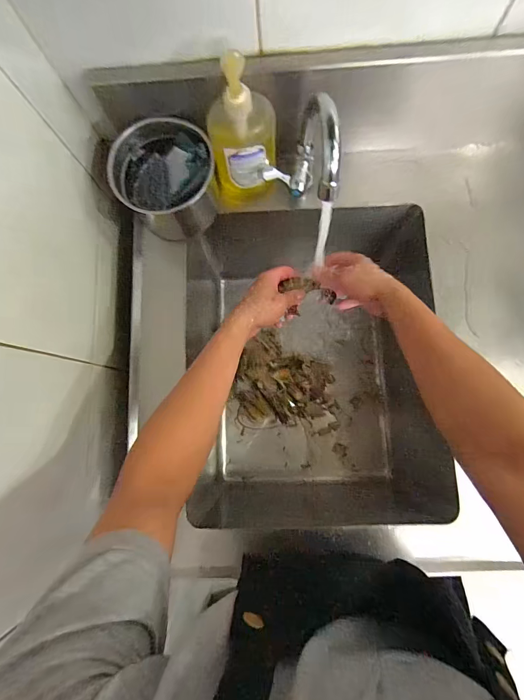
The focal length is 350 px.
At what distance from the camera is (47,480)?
447 millimetres

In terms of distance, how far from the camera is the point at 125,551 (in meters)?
0.270

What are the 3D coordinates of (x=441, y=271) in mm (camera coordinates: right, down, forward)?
(294, -127, 580)

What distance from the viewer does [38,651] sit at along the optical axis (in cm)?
19.5

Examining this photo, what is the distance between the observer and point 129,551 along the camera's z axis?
27.0 cm

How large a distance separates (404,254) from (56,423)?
59.3 centimetres

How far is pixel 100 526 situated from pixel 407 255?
584 mm

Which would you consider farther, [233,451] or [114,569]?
[233,451]

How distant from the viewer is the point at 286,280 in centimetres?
53.3

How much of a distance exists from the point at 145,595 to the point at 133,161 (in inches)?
22.77

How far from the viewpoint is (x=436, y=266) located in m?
0.581

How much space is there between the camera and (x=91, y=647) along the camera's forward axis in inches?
7.87

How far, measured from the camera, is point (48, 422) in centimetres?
44.4

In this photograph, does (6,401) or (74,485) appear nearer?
(6,401)

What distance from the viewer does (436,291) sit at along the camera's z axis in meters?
0.579

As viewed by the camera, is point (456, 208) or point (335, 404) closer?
point (456, 208)

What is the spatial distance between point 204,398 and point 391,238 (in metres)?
0.431

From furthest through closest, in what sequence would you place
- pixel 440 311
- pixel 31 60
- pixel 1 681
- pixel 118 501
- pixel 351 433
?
1. pixel 351 433
2. pixel 440 311
3. pixel 31 60
4. pixel 118 501
5. pixel 1 681

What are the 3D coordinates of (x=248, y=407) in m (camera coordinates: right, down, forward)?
(-0.032, 0.141, 0.863)

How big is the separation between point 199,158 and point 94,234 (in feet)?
0.684

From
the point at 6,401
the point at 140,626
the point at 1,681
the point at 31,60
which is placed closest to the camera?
the point at 1,681

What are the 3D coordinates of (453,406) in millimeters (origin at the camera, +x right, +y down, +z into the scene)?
(193, 57, 356)

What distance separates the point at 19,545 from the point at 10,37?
583 millimetres
